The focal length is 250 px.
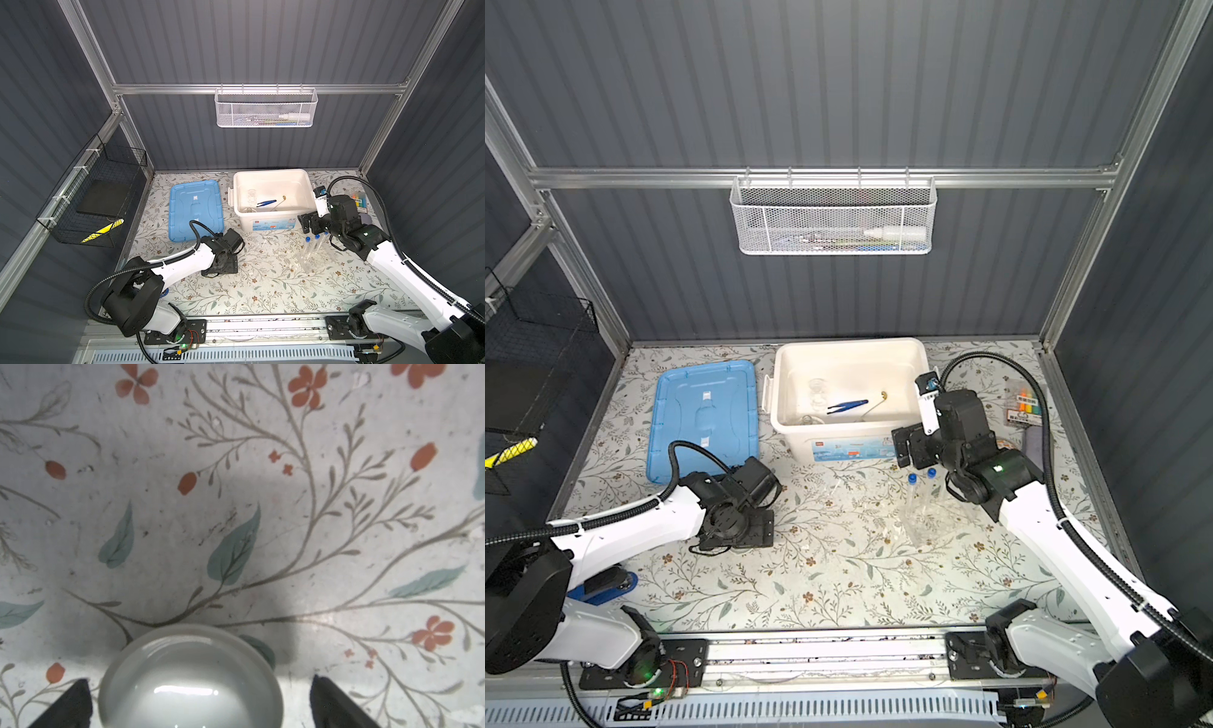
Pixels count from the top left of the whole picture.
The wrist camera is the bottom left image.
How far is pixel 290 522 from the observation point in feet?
0.33

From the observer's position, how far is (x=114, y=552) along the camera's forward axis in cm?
9.3

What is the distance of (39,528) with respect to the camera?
0.286 ft

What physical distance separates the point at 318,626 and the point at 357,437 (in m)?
0.07

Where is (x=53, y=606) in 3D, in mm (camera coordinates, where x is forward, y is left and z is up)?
(95, 80, -24)

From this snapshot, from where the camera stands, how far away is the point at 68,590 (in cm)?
9.4

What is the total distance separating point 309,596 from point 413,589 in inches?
1.58

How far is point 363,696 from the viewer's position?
121 mm

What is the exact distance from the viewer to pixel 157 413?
0.09m

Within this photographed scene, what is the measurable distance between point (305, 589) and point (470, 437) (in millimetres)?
73

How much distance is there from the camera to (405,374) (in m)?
0.09

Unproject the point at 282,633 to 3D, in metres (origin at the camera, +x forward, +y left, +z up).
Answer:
(0.110, -0.016, -0.034)

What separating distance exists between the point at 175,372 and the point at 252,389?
0.087 feet

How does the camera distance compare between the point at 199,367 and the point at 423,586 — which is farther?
the point at 423,586

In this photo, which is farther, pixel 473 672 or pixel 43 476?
pixel 473 672

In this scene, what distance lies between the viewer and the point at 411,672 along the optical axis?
121 mm
